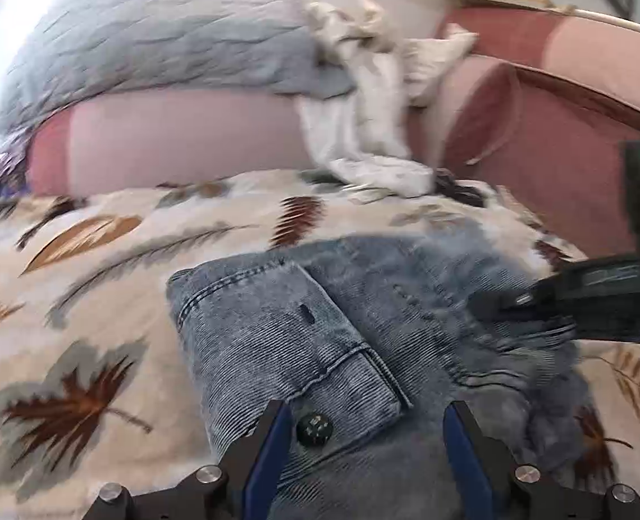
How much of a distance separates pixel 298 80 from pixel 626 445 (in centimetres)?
66.7

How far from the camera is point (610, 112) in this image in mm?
456

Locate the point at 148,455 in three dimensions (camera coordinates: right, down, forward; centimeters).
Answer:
(-10.4, 10.6, 15.9)

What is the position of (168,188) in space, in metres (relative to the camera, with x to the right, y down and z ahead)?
(-0.248, -0.124, 0.520)

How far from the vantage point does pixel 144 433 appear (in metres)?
0.172

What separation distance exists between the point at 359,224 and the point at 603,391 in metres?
0.357

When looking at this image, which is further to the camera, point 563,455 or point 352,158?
point 352,158

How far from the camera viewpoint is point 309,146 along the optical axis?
1.981ft

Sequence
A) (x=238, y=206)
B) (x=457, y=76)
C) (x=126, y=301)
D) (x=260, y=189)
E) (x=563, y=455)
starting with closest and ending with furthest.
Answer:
(x=563, y=455), (x=126, y=301), (x=238, y=206), (x=260, y=189), (x=457, y=76)

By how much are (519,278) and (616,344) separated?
25.7 cm

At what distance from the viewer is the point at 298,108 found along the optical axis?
58.3 cm

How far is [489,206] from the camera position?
0.602m

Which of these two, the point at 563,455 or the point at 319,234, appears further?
the point at 319,234

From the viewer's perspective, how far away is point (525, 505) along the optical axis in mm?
51

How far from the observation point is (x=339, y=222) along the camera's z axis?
462 millimetres

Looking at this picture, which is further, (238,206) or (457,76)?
(457,76)

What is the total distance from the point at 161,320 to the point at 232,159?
0.371 metres

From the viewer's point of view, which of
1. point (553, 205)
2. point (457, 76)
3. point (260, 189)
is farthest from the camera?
point (457, 76)

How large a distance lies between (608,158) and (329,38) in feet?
1.928

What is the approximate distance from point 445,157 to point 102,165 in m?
0.711

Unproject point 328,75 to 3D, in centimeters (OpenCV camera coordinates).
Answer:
(0.4, -35.2, 58.8)

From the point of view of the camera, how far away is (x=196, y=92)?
514 millimetres

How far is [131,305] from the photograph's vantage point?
10.73 inches
